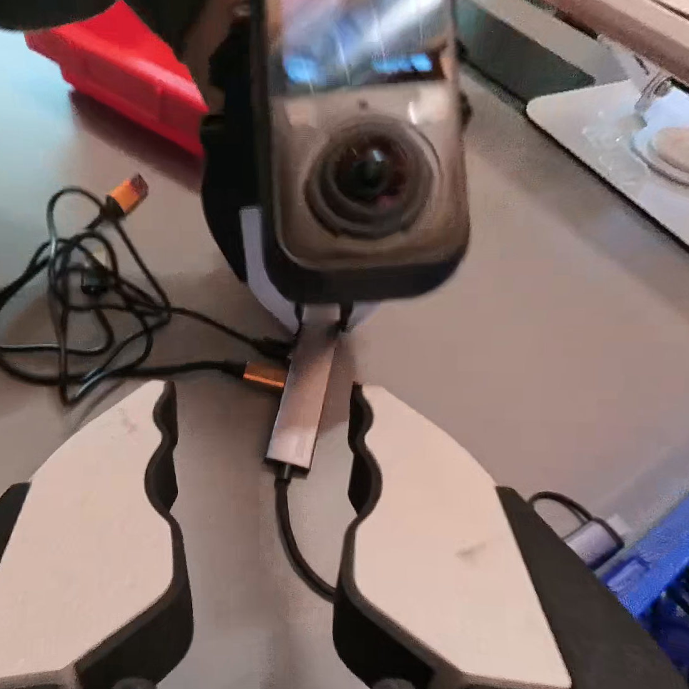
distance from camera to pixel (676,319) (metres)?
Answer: 0.351 metres
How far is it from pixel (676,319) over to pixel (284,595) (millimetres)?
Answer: 294 millimetres
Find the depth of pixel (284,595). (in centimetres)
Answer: 19.1 centimetres
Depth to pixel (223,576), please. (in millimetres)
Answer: 191 millimetres
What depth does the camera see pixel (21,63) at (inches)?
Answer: 16.4 inches
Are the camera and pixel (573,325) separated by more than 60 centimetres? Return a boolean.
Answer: false
